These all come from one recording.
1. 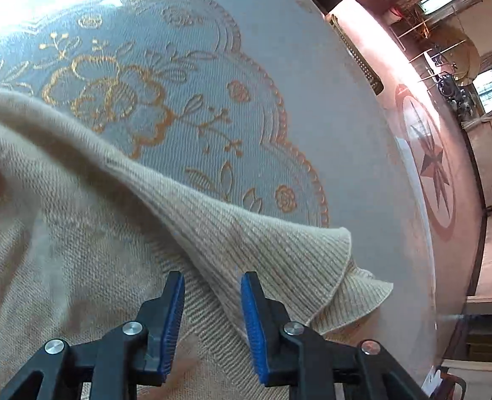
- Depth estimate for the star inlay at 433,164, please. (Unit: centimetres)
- approximately 265.7 cm
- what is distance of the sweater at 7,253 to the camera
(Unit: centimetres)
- approximately 10.2 cm
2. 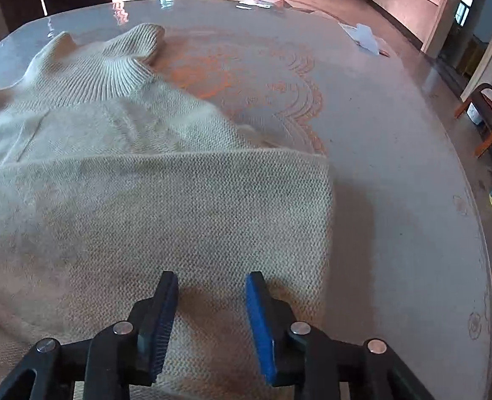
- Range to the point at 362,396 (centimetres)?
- approximately 5.7 cm
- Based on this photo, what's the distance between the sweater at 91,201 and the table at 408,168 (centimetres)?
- approximately 29.6 cm
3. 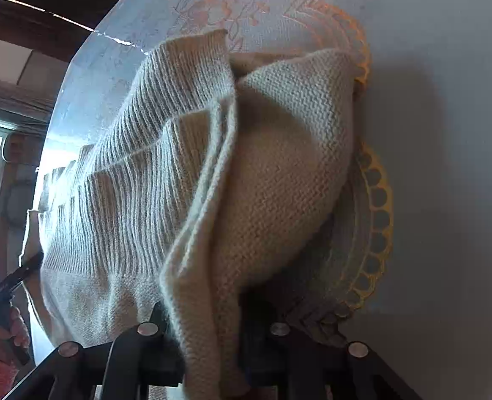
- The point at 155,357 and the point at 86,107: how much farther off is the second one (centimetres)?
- approximately 30.8 cm
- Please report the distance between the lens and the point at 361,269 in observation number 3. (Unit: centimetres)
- approximately 10.6 cm
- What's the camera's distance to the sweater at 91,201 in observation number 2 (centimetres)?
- approximately 14.6 cm
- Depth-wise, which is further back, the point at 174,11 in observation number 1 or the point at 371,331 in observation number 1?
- the point at 371,331 in observation number 1
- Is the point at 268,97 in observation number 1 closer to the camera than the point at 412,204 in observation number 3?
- nope
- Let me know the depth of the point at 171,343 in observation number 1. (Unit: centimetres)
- approximately 7.7 cm
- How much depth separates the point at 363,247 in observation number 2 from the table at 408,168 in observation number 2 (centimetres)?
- approximately 5.6 cm
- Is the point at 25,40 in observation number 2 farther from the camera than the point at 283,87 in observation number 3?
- yep
